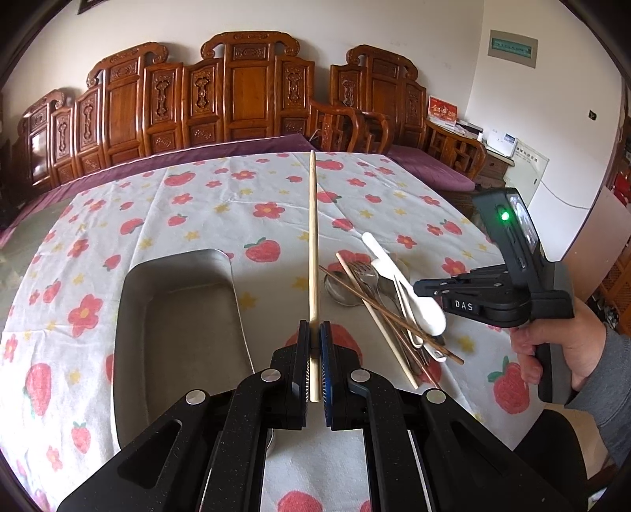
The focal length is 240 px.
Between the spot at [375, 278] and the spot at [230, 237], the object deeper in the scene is the spot at [230, 237].
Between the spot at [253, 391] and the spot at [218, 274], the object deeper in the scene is the spot at [218, 274].
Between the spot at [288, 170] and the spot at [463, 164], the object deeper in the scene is the spot at [463, 164].
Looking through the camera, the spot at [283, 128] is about 1145 mm away.
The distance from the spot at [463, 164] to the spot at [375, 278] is 1318 mm.
